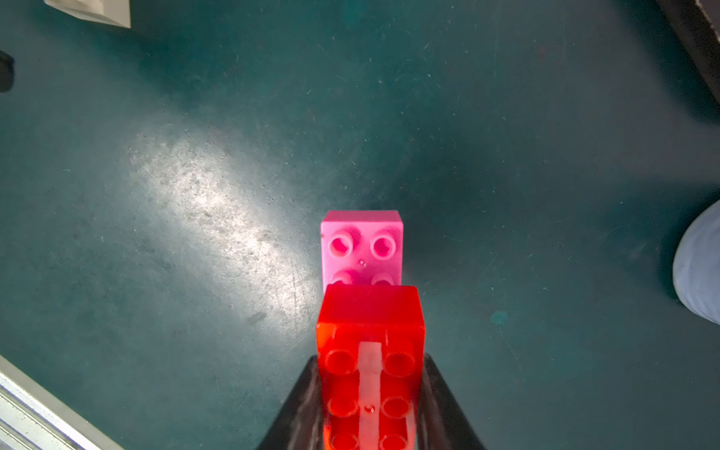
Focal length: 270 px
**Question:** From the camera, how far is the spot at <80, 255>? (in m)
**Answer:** 0.212 m

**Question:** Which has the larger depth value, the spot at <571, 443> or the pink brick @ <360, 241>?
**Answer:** the spot at <571, 443>

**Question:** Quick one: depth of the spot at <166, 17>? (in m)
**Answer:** 0.175 m

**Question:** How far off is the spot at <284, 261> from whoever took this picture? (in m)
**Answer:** 0.213 m

